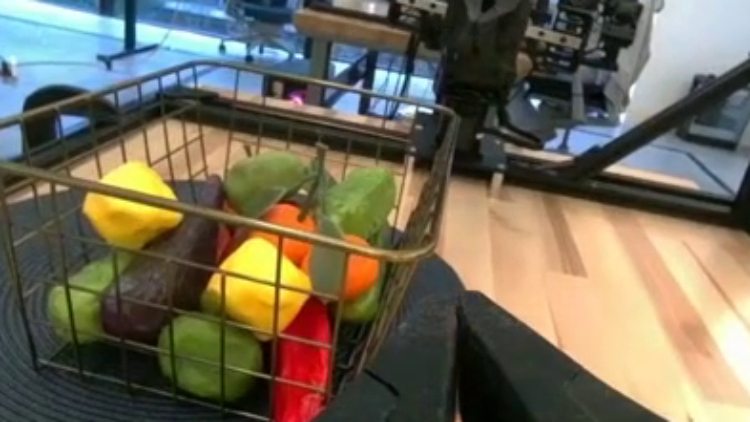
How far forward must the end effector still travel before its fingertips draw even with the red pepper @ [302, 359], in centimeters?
About 17 centimeters.
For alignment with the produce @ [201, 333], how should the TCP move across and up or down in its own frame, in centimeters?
The gripper should go 11 centimeters left and 11 centimeters down.
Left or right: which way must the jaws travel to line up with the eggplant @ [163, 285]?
The eggplant @ [163, 285]? left.
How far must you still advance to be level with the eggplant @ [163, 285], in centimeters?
That'd be 20 centimeters.
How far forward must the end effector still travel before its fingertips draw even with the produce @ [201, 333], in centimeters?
About 18 centimeters along the axis.
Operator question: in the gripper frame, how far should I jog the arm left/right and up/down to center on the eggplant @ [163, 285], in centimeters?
Shift 13 centimeters left and 9 centimeters down.
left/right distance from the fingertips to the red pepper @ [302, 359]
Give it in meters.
Probably 0.06 meters left.
